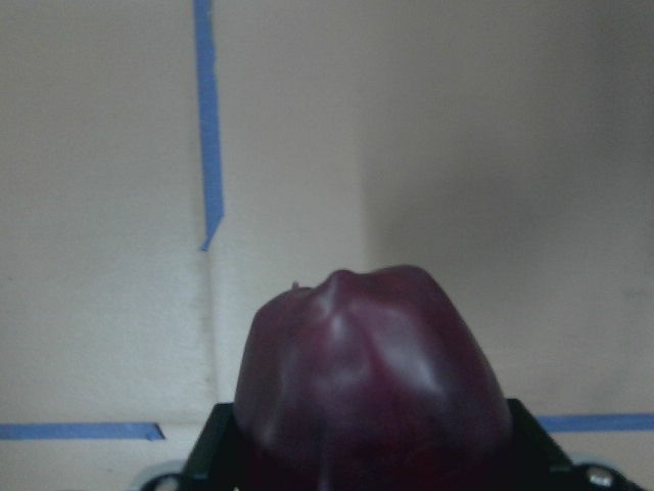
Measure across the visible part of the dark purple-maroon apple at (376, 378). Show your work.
Real span ≈ 9.8 cm
Opposite edges: (238, 378), (496, 378)
Span in pixels = 496 - 238 = 258 px
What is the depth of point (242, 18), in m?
0.23
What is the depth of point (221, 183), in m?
0.24
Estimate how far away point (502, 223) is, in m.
0.23
